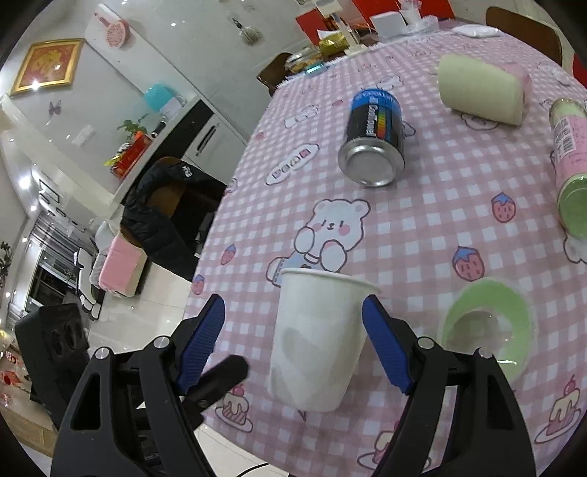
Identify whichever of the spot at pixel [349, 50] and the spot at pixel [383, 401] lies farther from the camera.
spot at pixel [349, 50]
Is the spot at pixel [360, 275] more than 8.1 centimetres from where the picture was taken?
yes
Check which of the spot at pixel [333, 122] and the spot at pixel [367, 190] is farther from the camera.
spot at pixel [333, 122]
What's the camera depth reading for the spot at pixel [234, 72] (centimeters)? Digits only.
102.9
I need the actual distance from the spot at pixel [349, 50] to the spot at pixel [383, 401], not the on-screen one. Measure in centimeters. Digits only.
81.2
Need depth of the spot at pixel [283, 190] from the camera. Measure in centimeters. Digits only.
30.7
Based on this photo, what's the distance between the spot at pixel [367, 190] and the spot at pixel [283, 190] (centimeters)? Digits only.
12.3
